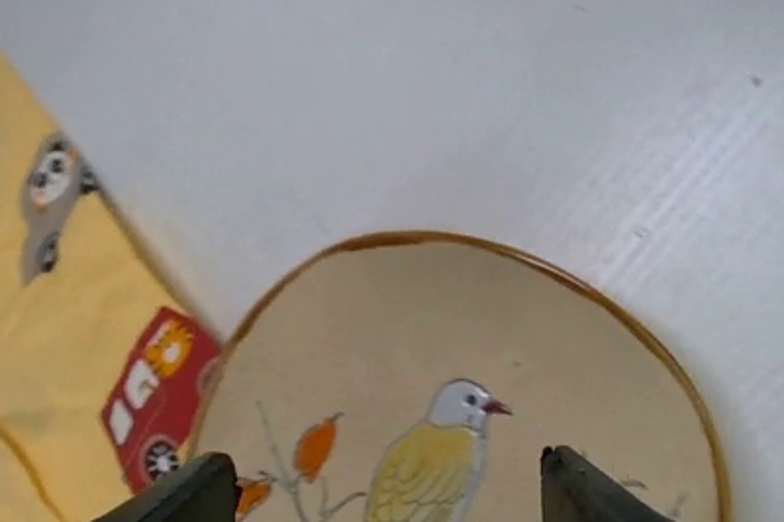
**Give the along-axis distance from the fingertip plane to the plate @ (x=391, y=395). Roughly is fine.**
82 mm

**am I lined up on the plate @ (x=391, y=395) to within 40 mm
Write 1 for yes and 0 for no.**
0

